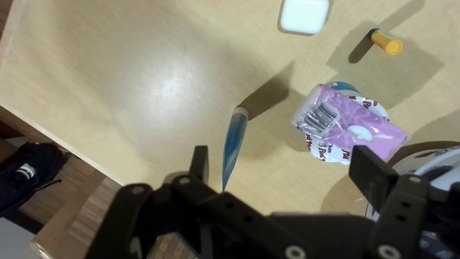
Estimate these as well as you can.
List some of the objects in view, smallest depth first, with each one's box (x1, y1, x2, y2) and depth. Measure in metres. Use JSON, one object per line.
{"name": "yellow cylinder", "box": [369, 28, 402, 55], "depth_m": 0.277}
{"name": "purple plastic packet", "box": [291, 85, 410, 160], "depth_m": 0.284}
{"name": "white printed food container", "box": [365, 146, 460, 258], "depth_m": 0.320}
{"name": "white earbud case", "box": [280, 0, 329, 34], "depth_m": 0.322}
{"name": "white printed food container", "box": [305, 81, 389, 165], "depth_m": 0.335}
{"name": "blue translucent tube", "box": [222, 107, 248, 191], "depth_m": 0.366}
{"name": "dark blue bag", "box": [0, 143, 70, 217], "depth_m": 1.523}

